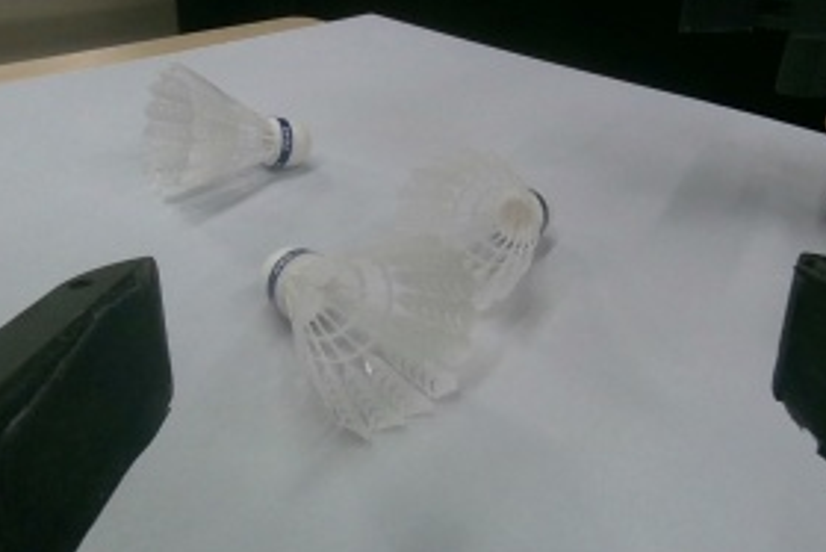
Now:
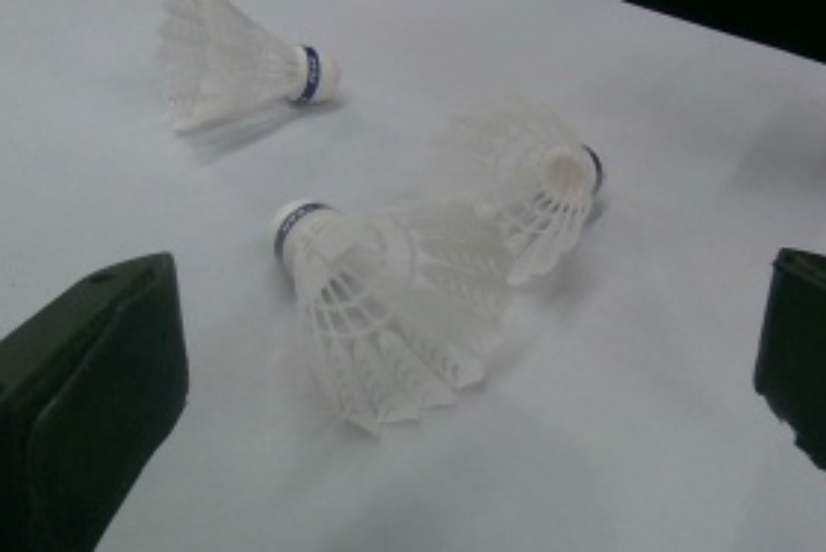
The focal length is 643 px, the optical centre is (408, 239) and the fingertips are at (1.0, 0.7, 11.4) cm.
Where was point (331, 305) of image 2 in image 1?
[320, 336]
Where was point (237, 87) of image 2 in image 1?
[219, 156]
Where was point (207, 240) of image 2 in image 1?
[204, 290]
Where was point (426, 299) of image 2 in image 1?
[403, 324]
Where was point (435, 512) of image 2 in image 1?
[426, 500]
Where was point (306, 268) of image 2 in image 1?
[299, 296]
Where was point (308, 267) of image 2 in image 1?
[300, 295]
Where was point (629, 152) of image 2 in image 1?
[571, 193]
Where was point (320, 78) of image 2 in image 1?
[293, 145]
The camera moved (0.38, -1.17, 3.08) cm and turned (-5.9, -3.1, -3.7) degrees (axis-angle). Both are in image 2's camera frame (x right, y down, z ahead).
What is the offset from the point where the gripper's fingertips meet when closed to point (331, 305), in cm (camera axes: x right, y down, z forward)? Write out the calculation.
Match in image 1: (320, 336)
Lens distortion: small
Corrected for the turn = (320, 336) rotated by (5.9, 3.1, 3.7) degrees = (352, 264)
Disparity in y = 264 - 305 = -41 px
Pixels from centre = 264 - 239 = 25 px
Depth = (focal length * move down - pixels from centre * move ahead) / disparity = (643 * (-1.17) - 25 * 3.08) / (-41) = (-752.31 - 77) / (-41) = -829.31 / (-41) = 20.2 cm
Right of the camera = (x - centre x) * depth / focal length = (331 - 408) * 20.2 / 643 = -2.4 cm
Down from the camera = (y - centre y) * depth / focal length = (305 - 239) * 20.2 / 643 = 2.1 cm
From the fingertips = (right, down, depth) - fingertips = (-2.4, 2.1, 20.2) - (1.0, 0.7, 11.4) = (-3.4, 1.4, 8.8) cm
Would the fingertips close on that exact spot? no
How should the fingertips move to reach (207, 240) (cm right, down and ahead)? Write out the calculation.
Match in image 1: (204, 290)
Lens distortion: small
Corrected for the turn = (204, 290) rotated by (5.9, 3.1, 3.7) degrees = (241, 212)
Disparity in x = 241 - 207 = 34 px
Pixels from centre = 241 - 408 = -167 px
Depth = (focal length * move right - pixels from centre * move ahead) / disparity = (643 * 0.38 - (-167) * 3.08) / 34 = (244.34 - (-514.36)) / 34 = 758.7 / 34 = 22.3 cm
Right of the camera = (x - centre x) * depth / focal length = (207 - 408) * 22.3 / 643 = -7.0 cm
Down from the camera = (y - centre y) * depth / focal length = (240 - 239) * 22.3 / 643 = 0.0 cm
From the fingertips = (right, down, depth) - fingertips = (-7.0, 0.0, 22.3) - (1.0, 0.7, 11.4) = (-8.0, -0.7, 10.9) cm
Would the fingertips close on that exact spot? no
